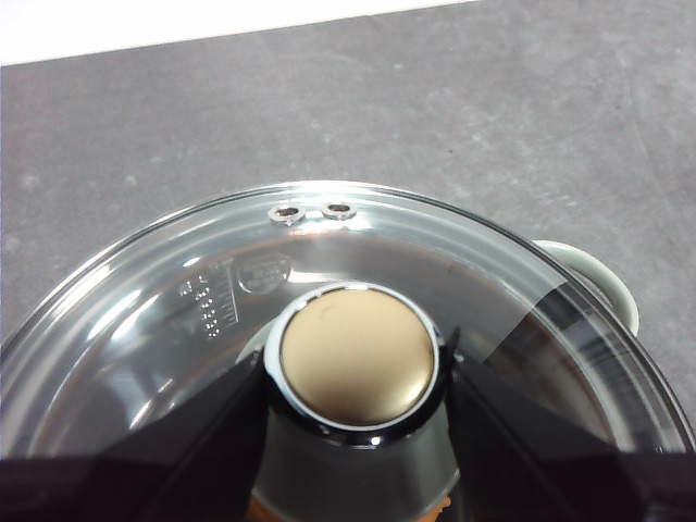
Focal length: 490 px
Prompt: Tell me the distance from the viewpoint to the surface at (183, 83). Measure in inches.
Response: 20.7

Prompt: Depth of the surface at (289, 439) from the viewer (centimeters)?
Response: 11.1

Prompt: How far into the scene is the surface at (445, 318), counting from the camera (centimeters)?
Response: 22.2

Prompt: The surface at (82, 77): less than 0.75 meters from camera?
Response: yes

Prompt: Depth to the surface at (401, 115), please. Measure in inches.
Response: 20.3

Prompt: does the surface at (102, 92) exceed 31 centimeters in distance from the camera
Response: yes

